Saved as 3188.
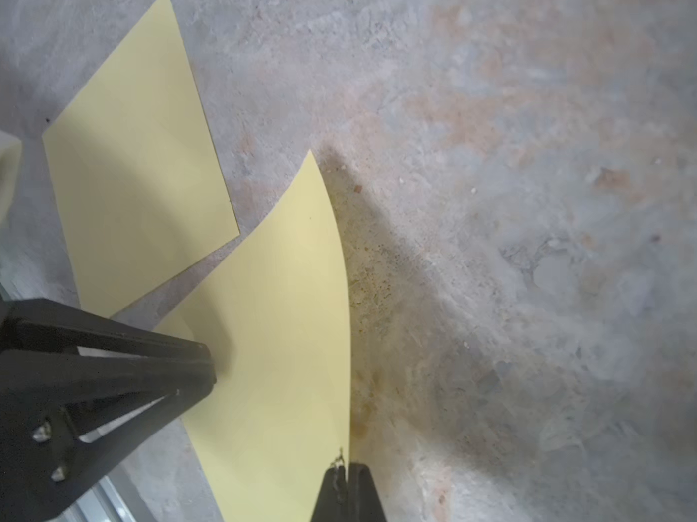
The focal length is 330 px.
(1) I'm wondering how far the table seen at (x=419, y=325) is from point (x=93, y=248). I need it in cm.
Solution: 22 cm.
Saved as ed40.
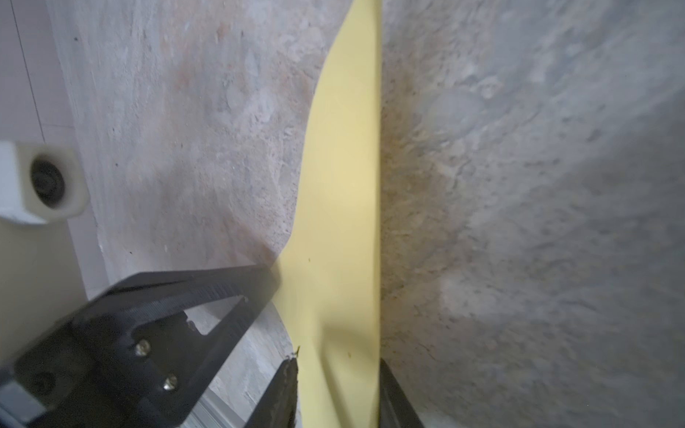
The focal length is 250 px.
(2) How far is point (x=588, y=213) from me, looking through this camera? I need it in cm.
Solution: 6 cm.
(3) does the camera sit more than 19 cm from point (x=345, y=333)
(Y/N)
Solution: N.
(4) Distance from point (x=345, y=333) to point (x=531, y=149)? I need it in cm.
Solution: 9 cm.
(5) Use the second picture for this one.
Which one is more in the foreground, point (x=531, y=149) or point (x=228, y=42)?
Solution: Point (x=531, y=149).
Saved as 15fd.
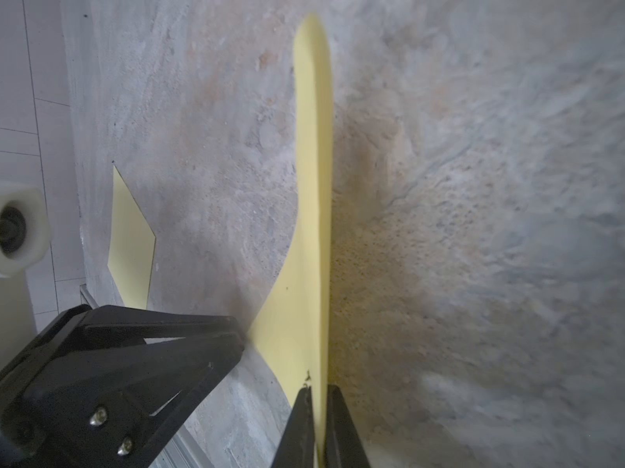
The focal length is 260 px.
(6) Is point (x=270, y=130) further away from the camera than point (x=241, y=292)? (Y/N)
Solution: N.
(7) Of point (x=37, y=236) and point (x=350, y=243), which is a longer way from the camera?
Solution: Point (x=37, y=236).
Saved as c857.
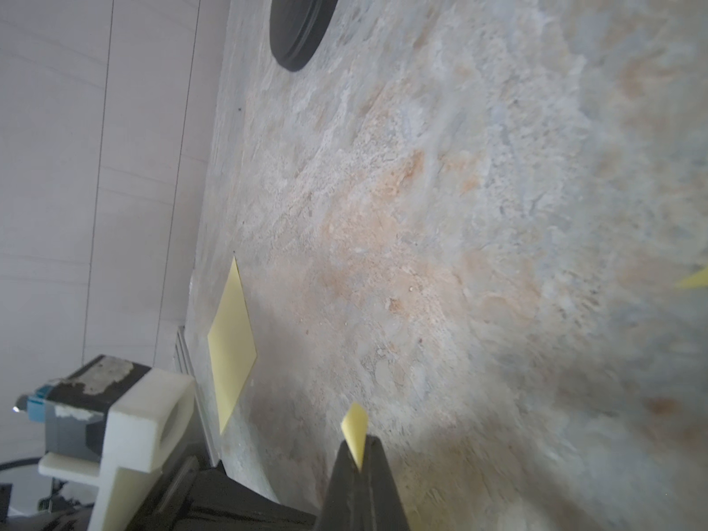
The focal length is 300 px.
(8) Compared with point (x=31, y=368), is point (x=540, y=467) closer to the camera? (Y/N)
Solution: Y.
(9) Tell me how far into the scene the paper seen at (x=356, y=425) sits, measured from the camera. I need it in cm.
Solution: 9 cm.
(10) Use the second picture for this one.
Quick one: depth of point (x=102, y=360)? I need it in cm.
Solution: 10 cm.
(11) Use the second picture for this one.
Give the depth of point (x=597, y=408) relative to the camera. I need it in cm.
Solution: 7 cm.
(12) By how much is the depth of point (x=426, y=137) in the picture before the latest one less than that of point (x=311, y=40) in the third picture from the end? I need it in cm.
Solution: 2 cm.
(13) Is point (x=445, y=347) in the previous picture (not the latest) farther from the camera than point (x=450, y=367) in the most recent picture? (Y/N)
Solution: N.
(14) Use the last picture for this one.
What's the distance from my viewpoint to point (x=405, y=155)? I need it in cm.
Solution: 15 cm.
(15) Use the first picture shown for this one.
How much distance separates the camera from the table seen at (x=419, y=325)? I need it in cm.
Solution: 14 cm.
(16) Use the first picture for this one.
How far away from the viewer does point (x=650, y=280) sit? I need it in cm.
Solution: 11 cm.
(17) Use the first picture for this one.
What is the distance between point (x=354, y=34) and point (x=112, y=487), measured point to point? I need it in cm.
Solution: 28 cm.
